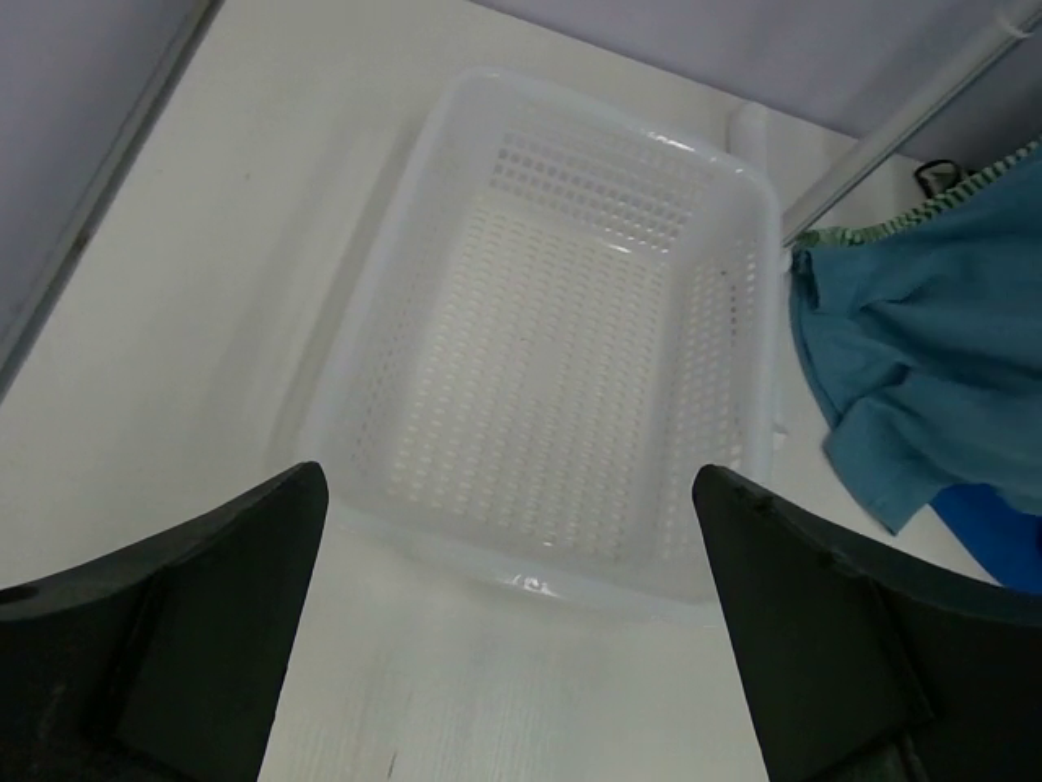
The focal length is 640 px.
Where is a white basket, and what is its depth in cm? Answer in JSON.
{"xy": [556, 342], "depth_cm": 49.6}
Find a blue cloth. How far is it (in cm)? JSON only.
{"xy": [917, 325], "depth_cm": 52.9}
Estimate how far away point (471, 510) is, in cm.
43.0
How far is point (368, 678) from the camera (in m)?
0.380
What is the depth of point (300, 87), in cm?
53.2
